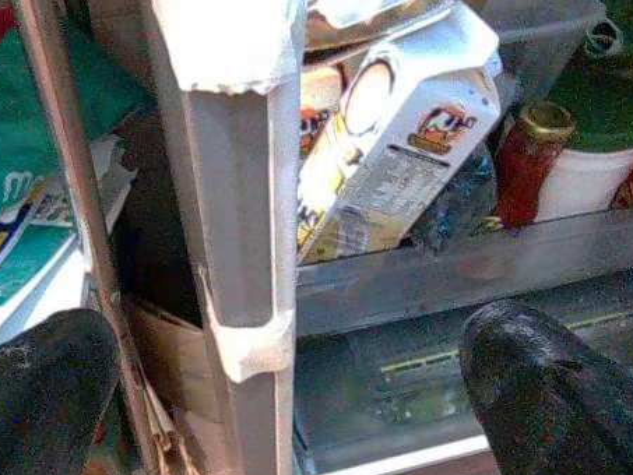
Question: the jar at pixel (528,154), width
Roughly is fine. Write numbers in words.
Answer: thirty-seven millimetres

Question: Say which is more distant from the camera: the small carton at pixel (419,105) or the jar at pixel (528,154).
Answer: the jar

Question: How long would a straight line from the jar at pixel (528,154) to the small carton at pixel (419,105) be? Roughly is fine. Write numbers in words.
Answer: one hundred sixteen millimetres

